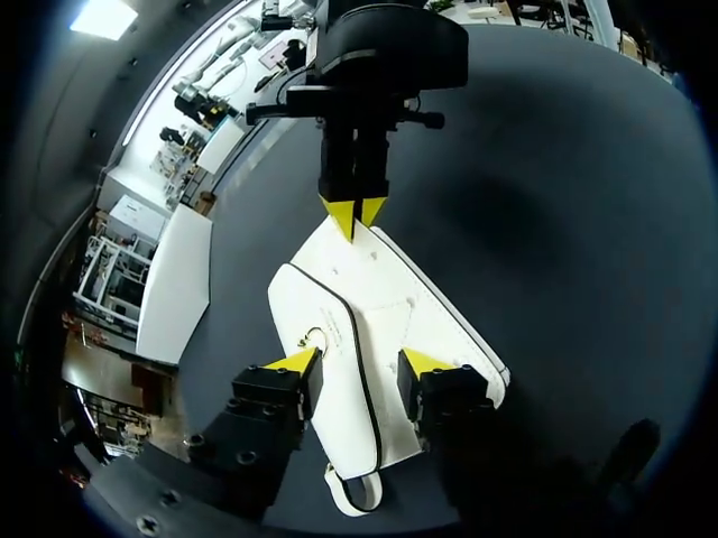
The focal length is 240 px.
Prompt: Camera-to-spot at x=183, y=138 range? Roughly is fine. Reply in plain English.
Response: From the lens, the spot at x=183, y=138 is about 130 inches away.

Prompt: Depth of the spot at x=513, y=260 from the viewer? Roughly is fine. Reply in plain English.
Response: From where the picture was taken, the spot at x=513, y=260 is about 6 inches away.

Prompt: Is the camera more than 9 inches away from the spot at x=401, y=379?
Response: no

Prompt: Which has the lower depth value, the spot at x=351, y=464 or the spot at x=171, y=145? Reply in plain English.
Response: Between the spot at x=351, y=464 and the spot at x=171, y=145, the one more in the foreground is the spot at x=351, y=464.

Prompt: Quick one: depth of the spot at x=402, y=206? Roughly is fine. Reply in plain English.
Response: From the viewpoint of this photo, the spot at x=402, y=206 is 9 inches away.

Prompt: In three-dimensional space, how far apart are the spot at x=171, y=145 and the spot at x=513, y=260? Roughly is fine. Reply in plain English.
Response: Measured in 3D, the distance from the spot at x=171, y=145 to the spot at x=513, y=260 is 225 inches.

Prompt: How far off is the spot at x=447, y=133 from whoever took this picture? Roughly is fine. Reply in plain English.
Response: The spot at x=447, y=133 sits 10 inches from the camera.

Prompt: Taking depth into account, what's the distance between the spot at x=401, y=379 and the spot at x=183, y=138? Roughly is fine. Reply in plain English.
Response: Going straight from the spot at x=401, y=379 to the spot at x=183, y=138 covers 216 inches.

